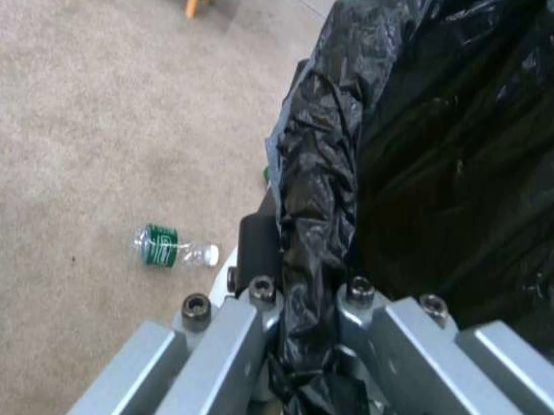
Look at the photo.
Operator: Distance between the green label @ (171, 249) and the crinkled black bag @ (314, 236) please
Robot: roughly 54.7cm
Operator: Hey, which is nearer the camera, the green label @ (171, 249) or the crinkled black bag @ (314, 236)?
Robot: the crinkled black bag
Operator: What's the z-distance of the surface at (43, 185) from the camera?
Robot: roughly 60.7cm
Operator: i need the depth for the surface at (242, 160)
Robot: roughly 92.2cm
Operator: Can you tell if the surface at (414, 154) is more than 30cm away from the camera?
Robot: no
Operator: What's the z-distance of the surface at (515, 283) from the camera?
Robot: roughly 19.8cm
